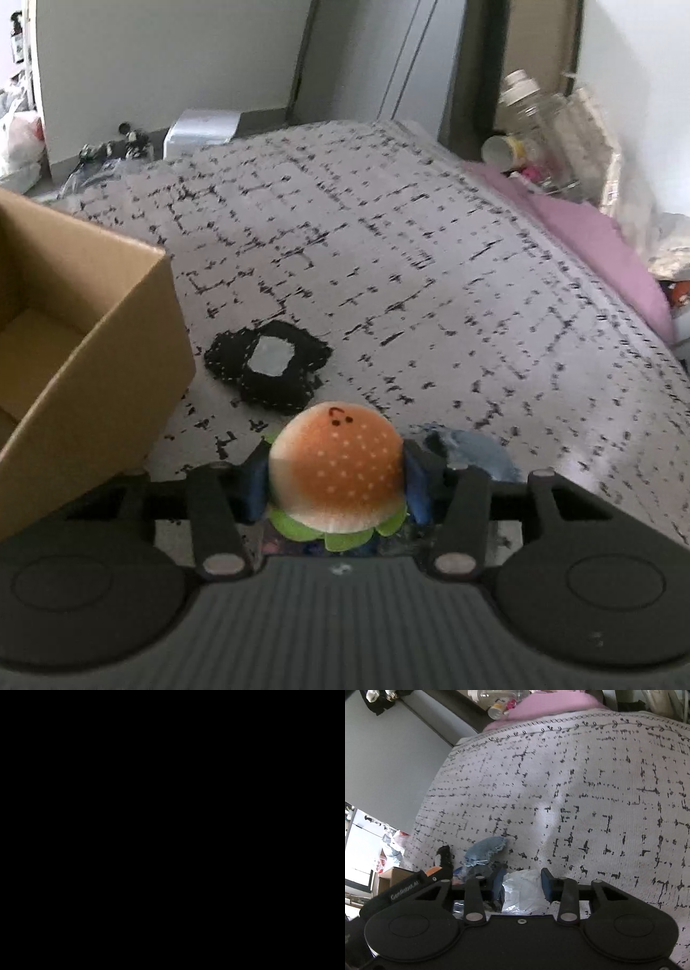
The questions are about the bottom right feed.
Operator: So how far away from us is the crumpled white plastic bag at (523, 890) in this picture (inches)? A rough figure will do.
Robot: 5
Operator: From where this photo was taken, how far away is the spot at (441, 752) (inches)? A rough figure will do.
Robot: 49
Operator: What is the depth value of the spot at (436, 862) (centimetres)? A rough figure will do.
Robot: 27
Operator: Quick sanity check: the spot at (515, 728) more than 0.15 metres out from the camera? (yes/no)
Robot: yes
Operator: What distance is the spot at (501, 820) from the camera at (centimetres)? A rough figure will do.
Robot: 24
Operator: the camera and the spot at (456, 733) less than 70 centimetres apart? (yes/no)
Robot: no
